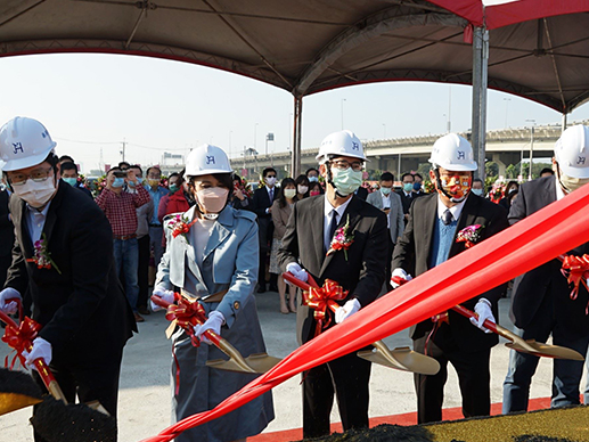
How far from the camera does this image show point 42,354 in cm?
228

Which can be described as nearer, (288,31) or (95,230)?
(95,230)

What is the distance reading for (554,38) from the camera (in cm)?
1129

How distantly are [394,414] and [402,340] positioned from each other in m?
1.98

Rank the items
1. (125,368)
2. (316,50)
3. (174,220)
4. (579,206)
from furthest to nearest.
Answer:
(316,50), (125,368), (174,220), (579,206)

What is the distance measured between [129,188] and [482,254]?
6.74 m

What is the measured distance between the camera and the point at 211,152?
292cm

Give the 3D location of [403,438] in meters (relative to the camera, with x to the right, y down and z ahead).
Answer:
(0.36, 0.71, 1.76)

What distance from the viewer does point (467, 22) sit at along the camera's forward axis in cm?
761

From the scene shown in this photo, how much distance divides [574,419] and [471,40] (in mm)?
6605

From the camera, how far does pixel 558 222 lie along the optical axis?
47.8 inches

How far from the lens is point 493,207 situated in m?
3.13

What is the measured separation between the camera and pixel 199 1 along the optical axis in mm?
9795

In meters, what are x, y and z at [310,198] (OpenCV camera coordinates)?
(0.10, -0.13, 3.36)

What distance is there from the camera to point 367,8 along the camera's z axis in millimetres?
9358

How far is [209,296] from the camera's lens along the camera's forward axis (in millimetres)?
2883

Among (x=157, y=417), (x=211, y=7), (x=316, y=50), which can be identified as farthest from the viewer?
(x=316, y=50)

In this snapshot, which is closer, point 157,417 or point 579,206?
point 579,206

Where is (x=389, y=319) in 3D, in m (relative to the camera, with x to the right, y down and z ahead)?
(0.24, 0.25, 1.36)

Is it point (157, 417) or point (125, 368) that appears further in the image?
point (125, 368)

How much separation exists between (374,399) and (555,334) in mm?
1655

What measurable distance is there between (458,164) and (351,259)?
81 centimetres

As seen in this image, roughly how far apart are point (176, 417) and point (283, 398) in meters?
1.56
